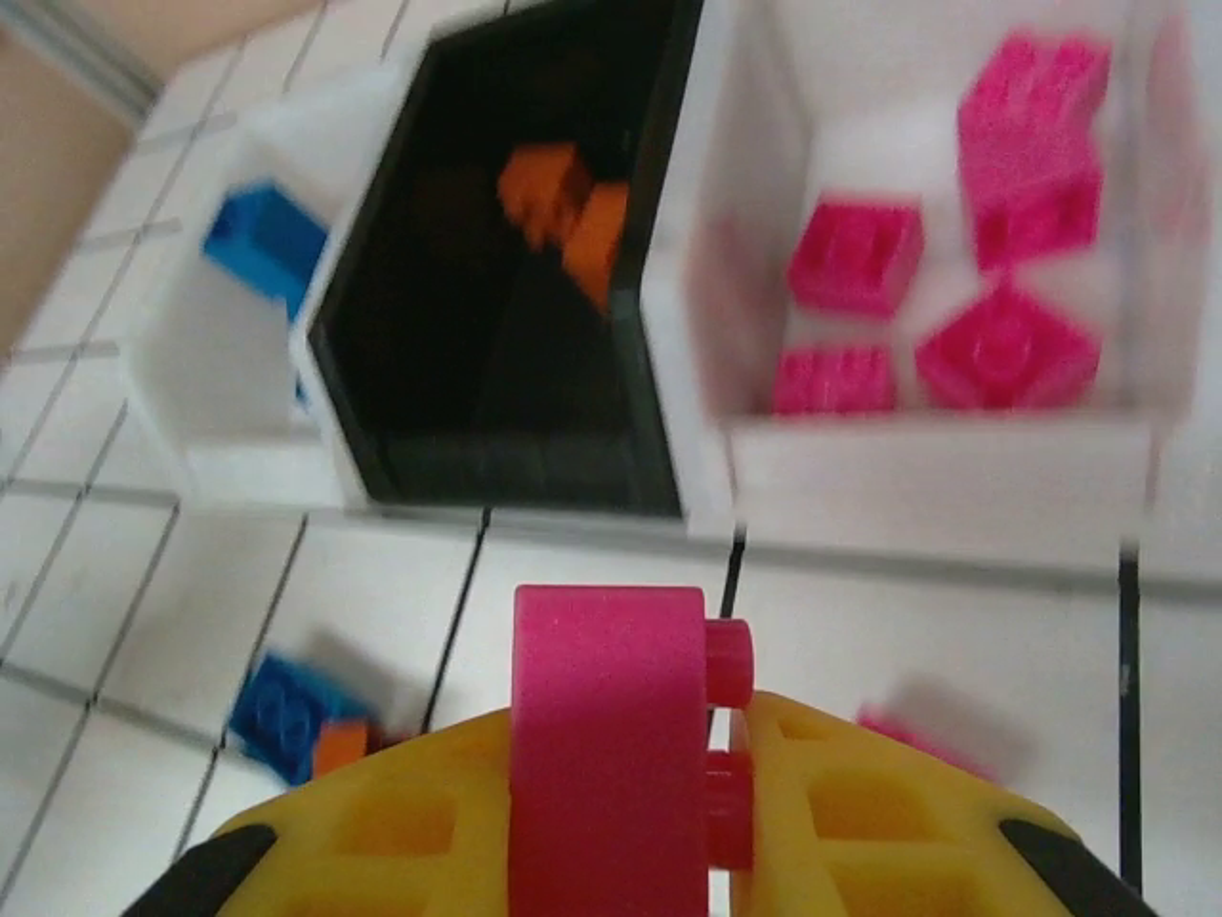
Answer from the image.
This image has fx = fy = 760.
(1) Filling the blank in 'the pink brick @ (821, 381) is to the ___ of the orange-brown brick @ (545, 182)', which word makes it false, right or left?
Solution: left
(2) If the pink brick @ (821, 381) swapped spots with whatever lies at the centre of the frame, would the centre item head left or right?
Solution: right
